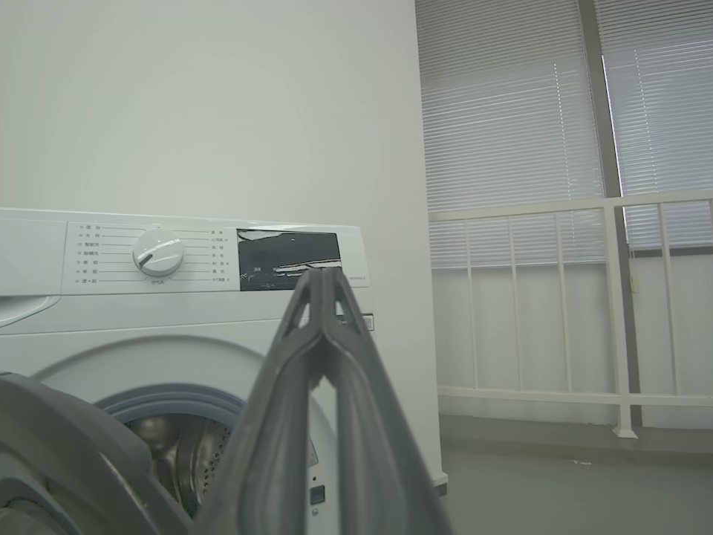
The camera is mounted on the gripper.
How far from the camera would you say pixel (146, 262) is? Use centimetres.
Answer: Approx. 40.2 centimetres
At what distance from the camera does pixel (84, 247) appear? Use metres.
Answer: Approx. 0.378 metres
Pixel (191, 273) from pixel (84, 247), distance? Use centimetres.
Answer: Approx. 11.8 centimetres
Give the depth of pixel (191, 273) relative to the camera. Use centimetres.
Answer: Approx. 42.9 centimetres
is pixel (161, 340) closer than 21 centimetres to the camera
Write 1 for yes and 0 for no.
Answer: 0
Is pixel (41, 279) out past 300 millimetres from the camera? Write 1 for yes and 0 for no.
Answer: 1
